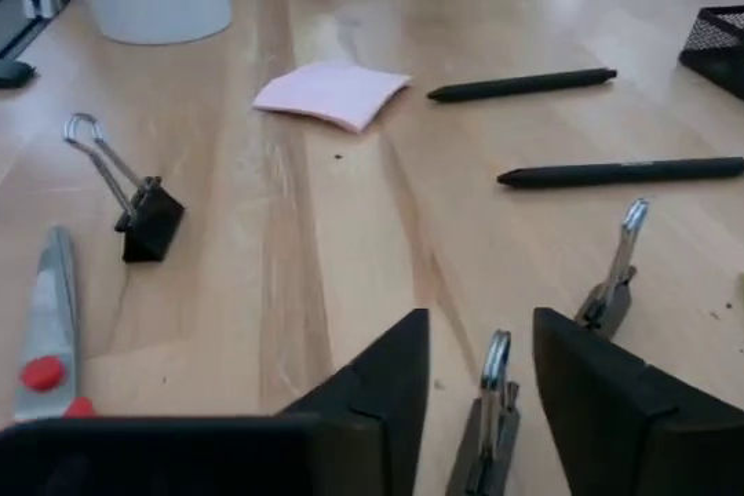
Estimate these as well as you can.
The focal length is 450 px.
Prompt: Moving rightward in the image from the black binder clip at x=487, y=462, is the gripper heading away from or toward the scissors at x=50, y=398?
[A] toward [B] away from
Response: B

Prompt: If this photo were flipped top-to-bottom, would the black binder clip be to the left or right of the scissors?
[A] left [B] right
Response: B

